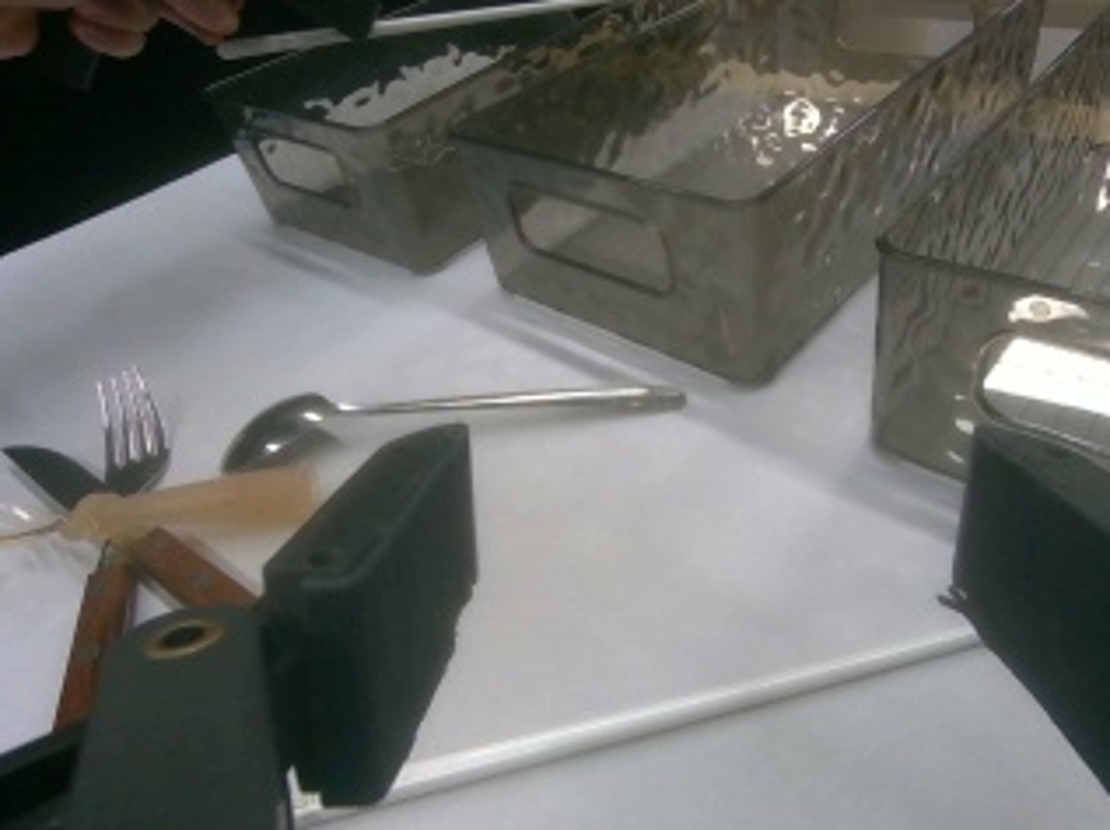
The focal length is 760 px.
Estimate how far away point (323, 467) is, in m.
0.29
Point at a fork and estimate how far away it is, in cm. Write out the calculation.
Pixel: (134, 429)
Opposite edges: (104, 432), (164, 425)
Size in the image = sqrt((164 - 104)^2 + (432 - 425)^2) = 60 px
True size ≈ 2.5 cm
Distance = focal length * true size / size in the image = 760 * 2.5 / 60 = 31.7 cm
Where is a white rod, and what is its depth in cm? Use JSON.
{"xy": [432, 775], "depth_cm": 19.4}
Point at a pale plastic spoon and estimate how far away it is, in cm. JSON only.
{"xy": [267, 499], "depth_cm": 25.7}
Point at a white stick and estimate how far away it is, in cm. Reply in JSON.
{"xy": [306, 40], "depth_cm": 38.9}
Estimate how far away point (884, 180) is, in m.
0.30
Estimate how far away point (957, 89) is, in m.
0.32
